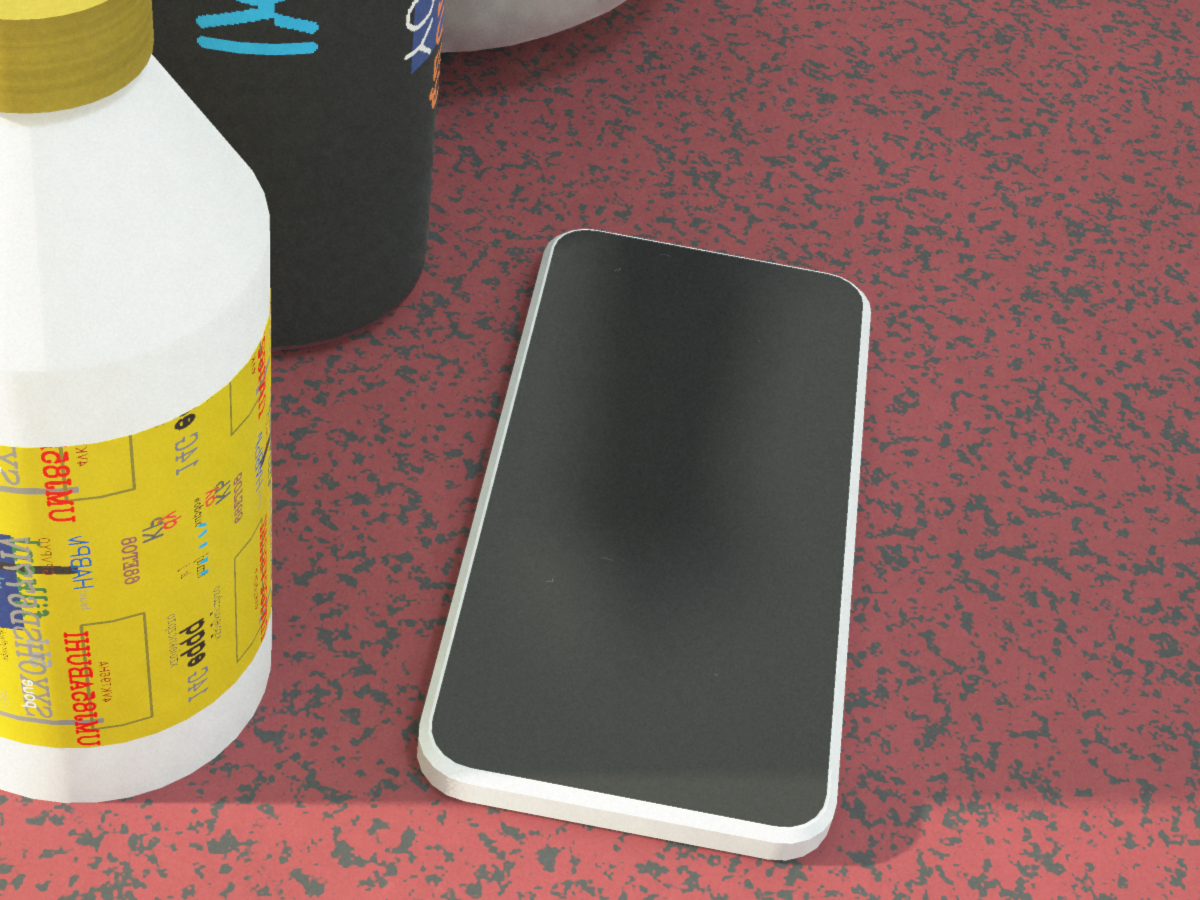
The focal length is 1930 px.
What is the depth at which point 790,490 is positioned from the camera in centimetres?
36.1

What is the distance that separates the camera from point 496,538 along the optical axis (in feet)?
1.13

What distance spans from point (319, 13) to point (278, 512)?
90 millimetres

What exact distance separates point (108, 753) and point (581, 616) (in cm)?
8.3

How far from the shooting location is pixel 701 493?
0.36 metres

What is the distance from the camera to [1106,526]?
0.38 m

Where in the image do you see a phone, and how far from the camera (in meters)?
(662, 553), 0.346 meters

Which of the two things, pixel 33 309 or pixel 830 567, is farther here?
pixel 830 567

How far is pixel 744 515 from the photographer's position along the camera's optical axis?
35.5 cm

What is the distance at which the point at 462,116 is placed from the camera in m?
0.44

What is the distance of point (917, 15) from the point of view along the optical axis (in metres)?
0.50

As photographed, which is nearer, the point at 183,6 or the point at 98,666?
the point at 98,666

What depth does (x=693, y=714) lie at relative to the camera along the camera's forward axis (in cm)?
32.2

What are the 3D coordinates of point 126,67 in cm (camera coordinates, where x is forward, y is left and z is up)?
(23.2, 5.7, 4.6)

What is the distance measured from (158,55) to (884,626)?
163 mm

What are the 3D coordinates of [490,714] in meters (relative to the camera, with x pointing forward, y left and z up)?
(0.317, 0.018, -0.043)

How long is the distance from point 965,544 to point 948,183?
0.11 metres

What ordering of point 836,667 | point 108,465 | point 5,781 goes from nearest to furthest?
point 108,465 < point 5,781 < point 836,667
